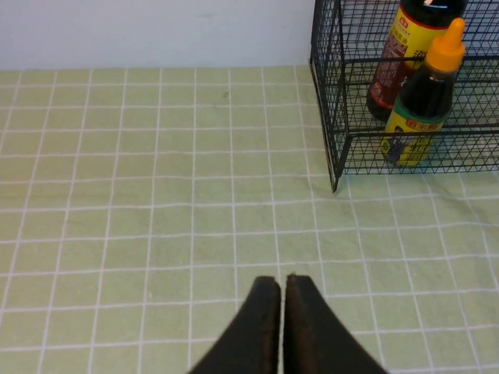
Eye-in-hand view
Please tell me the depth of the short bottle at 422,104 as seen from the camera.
47.0 centimetres
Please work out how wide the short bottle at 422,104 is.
4.9 centimetres
